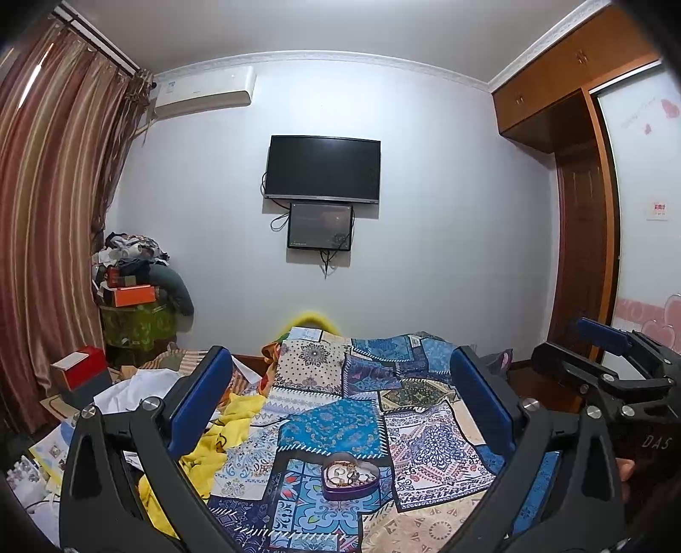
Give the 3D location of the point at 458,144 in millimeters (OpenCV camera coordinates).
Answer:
(893, -990, 1684)

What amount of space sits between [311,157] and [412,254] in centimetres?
93.1

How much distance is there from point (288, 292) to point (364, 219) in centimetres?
69.2

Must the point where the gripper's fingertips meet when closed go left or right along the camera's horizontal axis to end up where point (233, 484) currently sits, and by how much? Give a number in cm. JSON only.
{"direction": "left", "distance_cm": 19.9}

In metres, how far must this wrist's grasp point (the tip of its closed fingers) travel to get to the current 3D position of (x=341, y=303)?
1.61

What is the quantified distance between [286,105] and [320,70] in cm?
42.2

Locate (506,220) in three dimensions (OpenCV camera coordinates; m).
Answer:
(1.313, -0.428, 1.758)

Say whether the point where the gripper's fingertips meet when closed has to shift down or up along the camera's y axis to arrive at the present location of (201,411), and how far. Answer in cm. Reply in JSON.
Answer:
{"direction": "down", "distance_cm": 2.1}

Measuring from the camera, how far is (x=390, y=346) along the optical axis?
42.84 inches

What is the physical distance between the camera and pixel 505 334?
1859 mm

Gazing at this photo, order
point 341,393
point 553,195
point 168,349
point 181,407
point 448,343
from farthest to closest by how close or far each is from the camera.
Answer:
point 553,195 → point 168,349 → point 448,343 → point 341,393 → point 181,407

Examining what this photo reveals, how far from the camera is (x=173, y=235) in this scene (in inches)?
63.30

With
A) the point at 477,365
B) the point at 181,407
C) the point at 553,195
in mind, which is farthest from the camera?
the point at 553,195

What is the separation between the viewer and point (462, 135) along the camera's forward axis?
168.0 cm

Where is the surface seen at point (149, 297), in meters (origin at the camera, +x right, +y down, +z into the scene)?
(-1.149, 0.137, 1.257)

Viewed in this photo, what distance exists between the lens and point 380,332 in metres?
1.78

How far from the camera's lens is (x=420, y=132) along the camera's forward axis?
1.66m

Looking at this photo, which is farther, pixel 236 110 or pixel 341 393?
pixel 236 110

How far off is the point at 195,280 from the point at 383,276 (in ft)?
4.32

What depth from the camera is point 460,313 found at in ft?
5.91

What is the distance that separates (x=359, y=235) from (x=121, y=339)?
1737 millimetres

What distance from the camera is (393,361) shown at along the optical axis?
97.5cm

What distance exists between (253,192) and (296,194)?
312mm

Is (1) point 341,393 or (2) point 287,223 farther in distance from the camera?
(2) point 287,223

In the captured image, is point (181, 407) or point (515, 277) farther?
point (515, 277)

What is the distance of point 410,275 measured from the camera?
174.6 centimetres

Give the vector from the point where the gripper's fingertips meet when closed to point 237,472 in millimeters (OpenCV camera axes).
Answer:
(-196, 340, 229)
